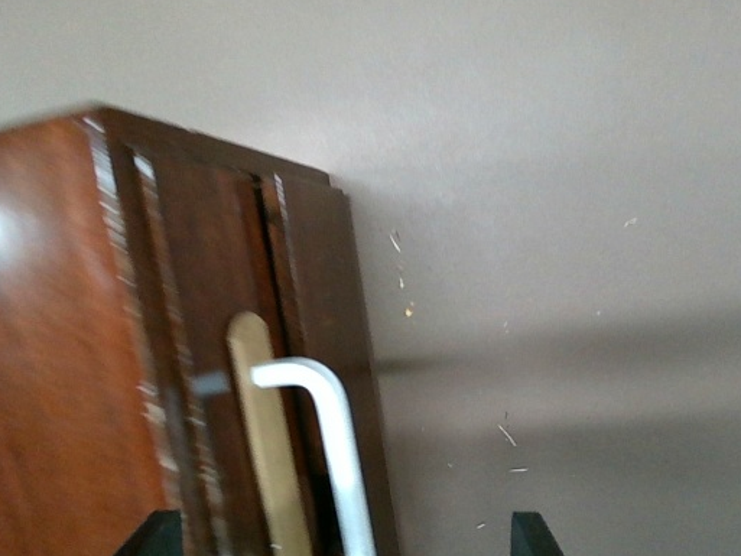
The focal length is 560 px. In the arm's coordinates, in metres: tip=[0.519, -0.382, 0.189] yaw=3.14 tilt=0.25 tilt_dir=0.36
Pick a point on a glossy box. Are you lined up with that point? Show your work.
Glossy box: pixel (3, 396)
Going straight down, the gripper lands at: (439, 356)
Offset right in the image ≈ -0.110 m
Offset up in the image ≈ 0.036 m, after correcting for the viewing angle (in raw pixels, the point is below the landing spot)
Image right, in the arm's axes = (cos(yaw), sin(yaw)) = (cos(3.14), sin(3.14)) = (-1.000, 0.002)
Image up, in the arm's axes = (-sin(yaw), cos(yaw)) = (-0.002, -1.000)
Move = offset right × image right + offset up × image up = -0.110 × (-1.000, 0.002) + 0.036 × (-0.002, -1.000) = (0.110, -0.036) m
Goal = tip + move = (0.519, -0.382) + (0.110, -0.036) = (0.629, -0.418) m
Length of the move = √(0.110² + (-0.036)²) = 0.116 m
Lined up (within 0.02 m)? 0.116 ≥ 0.02, so no
